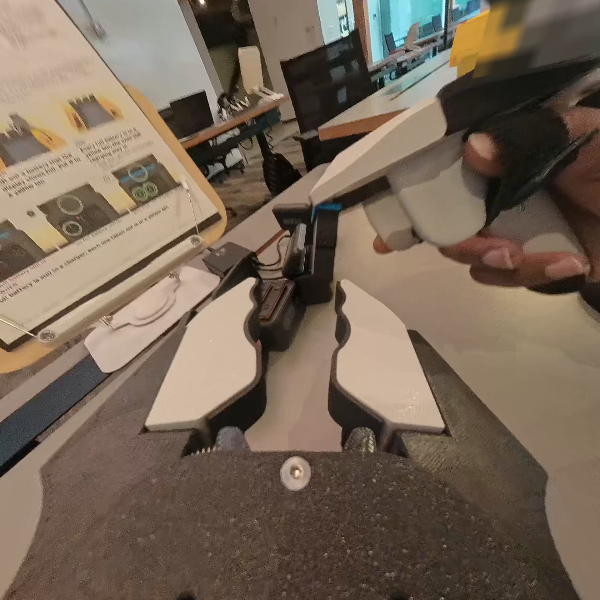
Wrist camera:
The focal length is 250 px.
nearer the camera? point (118, 345) or point (560, 124)
A. point (560, 124)
B. point (118, 345)
A.
How far is point (303, 368) from me, looking through this camera?
A. 107mm
B. 271mm
C. 170mm
B.
Is point (477, 210) more than 200mm from where the picture was taken?
A. No
B. Yes
A.
what is distance of point (374, 418) to the camera
A. 64mm
B. 42mm
A.
What is the depth value of point (173, 496)?
A. 45mm
B. 22mm
C. 96mm
A.
